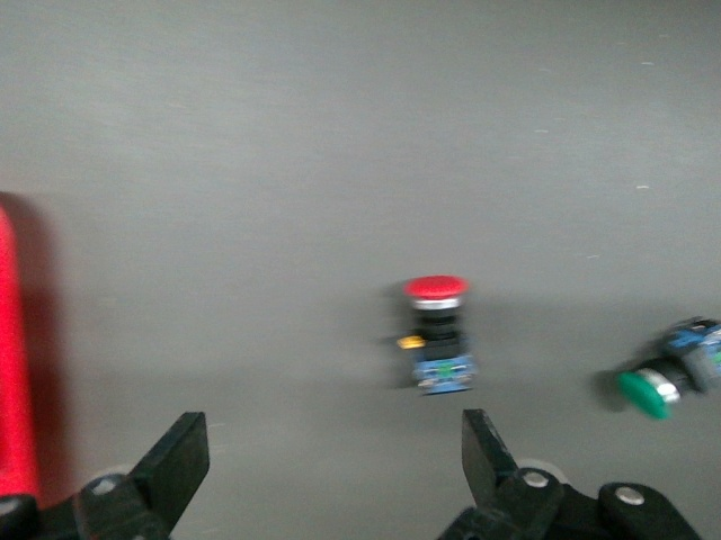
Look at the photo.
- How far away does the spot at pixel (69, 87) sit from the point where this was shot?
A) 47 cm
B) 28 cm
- B
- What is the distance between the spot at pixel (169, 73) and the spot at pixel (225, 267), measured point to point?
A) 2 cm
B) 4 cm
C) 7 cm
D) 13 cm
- D
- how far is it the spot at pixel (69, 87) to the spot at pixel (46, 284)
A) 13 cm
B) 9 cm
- A
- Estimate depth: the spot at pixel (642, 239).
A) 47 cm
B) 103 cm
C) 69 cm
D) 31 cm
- D
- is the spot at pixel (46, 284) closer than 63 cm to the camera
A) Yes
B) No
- A
